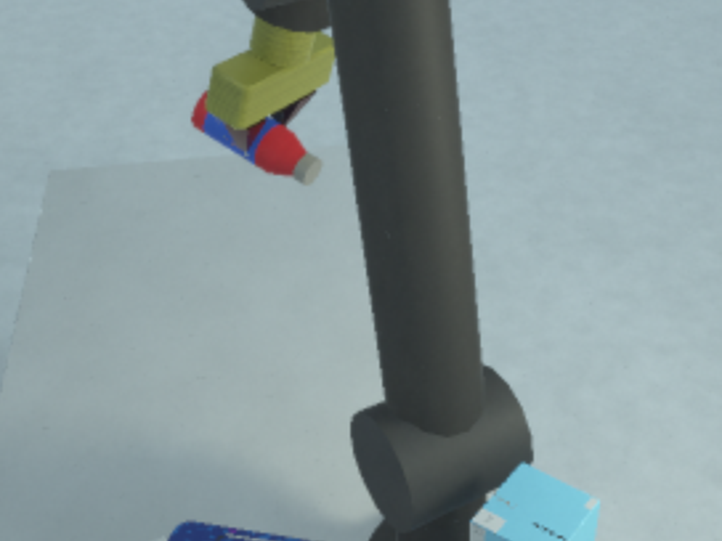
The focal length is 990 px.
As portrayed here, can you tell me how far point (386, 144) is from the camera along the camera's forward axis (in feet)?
2.223

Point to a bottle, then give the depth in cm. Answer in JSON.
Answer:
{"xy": [266, 147], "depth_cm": 97.6}

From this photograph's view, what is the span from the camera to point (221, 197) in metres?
1.523

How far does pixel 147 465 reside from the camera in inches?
42.26

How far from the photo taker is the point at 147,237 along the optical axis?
4.726 feet

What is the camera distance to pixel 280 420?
3.669ft

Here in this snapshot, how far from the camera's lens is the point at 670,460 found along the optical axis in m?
1.837
